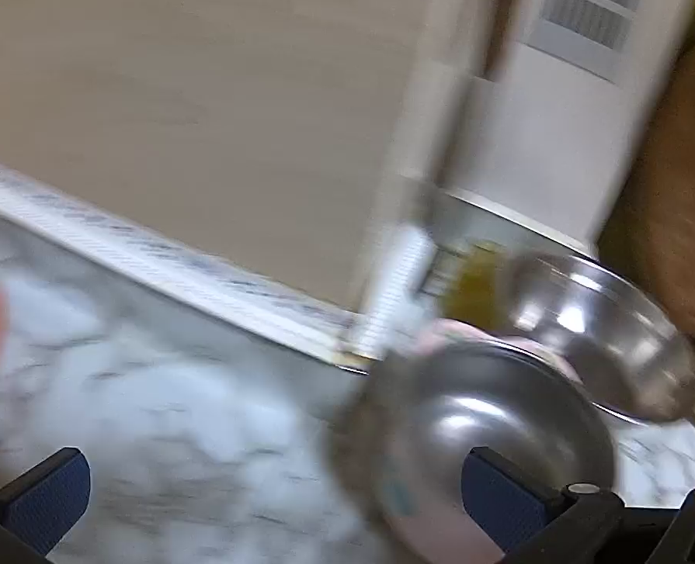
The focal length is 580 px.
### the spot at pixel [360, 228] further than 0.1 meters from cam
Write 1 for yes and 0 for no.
1

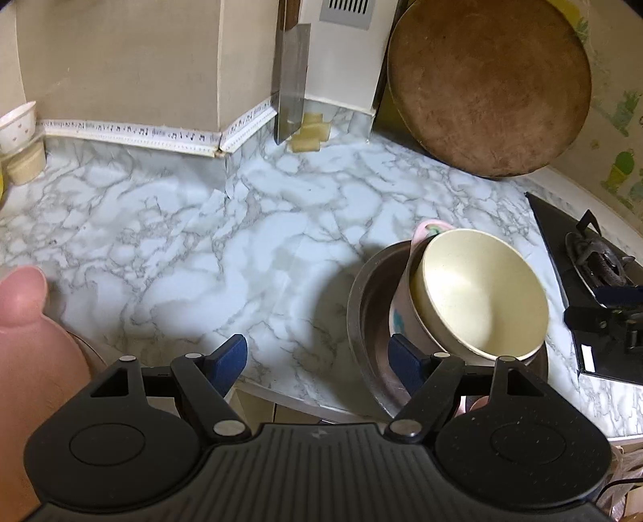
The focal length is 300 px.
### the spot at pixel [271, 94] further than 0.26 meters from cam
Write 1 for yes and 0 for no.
1

